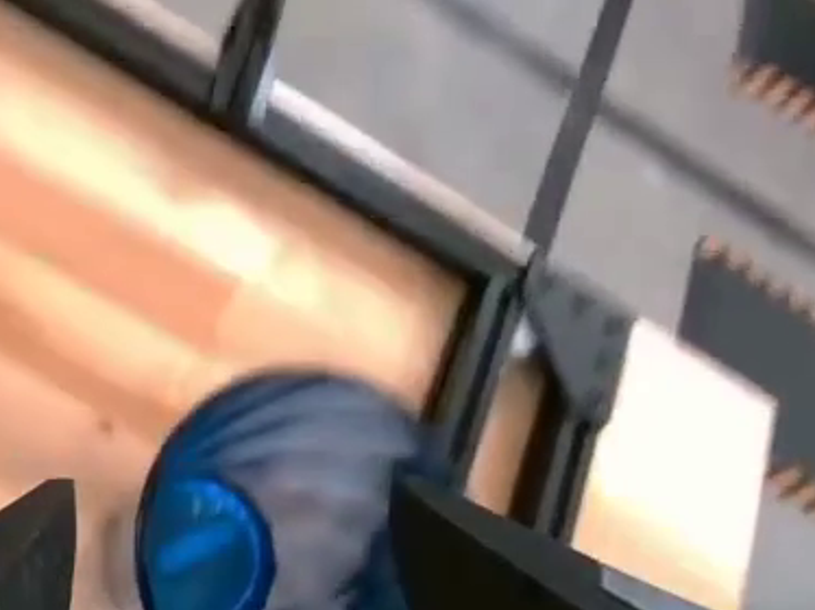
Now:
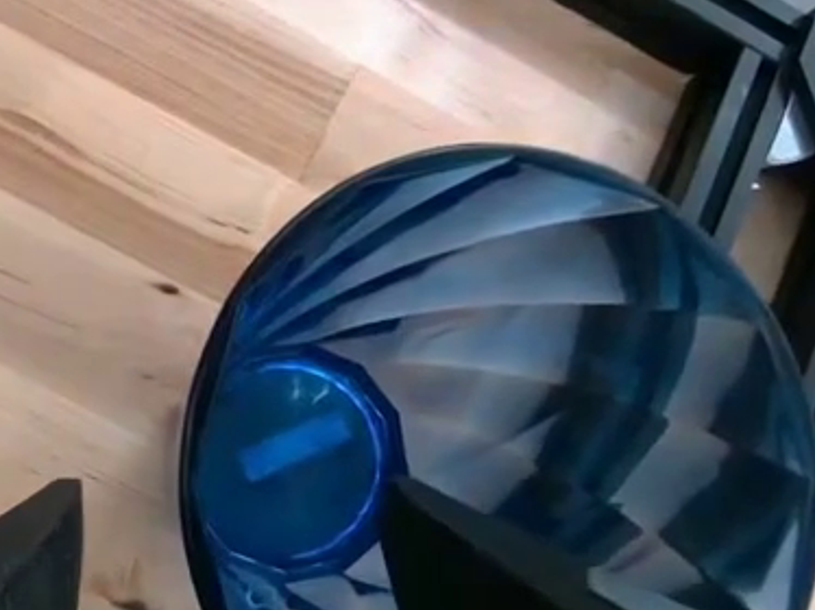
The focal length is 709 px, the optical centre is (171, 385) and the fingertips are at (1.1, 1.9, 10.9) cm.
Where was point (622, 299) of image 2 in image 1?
[414, 453]
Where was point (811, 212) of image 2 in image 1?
[547, 385]
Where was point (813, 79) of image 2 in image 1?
[534, 298]
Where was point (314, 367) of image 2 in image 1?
[215, 487]
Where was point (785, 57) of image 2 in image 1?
[516, 284]
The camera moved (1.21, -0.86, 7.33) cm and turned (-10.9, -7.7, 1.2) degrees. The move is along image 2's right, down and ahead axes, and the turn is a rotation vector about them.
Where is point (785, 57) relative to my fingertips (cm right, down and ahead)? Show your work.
In image 1: (516, 284)
Lens distortion: small
Corrected for the turn = (516, 284) rotated by (10.9, 7.7, -1.2) degrees = (661, 116)
Disparity in x = 661 − 785 = -124 px
Pixels from centre = 661 − 171 = 490 px
Depth = (focal length × move right − pixels from centre × move ahead) ÷ disparity = (709 × 1.21 − 490 × 7.33) ÷ (-124) = (857.89 − 3591.7) ÷ (-124) = -2733.81 ÷ (-124) = 22.0 cm
Right of the camera ≈ 19.3 cm
Down from the camera ≈ -10.3 cm
From the fingertips = (right, down, depth) − fingertips = (19.3, -10.3, 22.0) − (1.1, 1.9, 10.9) = (18.2, -12.2, 11.1) cm
Between the fingers? no
